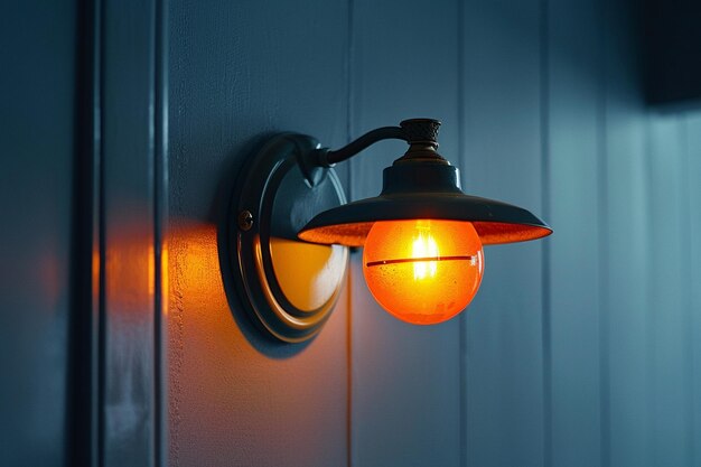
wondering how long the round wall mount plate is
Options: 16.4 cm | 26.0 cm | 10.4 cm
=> 16.4 cm
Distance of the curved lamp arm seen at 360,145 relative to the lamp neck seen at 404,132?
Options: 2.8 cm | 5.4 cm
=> 5.4 cm
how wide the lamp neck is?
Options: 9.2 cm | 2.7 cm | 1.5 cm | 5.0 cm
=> 2.7 cm
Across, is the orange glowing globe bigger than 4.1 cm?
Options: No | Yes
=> Yes
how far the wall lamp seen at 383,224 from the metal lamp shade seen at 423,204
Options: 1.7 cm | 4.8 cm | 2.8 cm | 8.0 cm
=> 8.0 cm
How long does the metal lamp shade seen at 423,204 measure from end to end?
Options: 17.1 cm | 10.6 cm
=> 17.1 cm
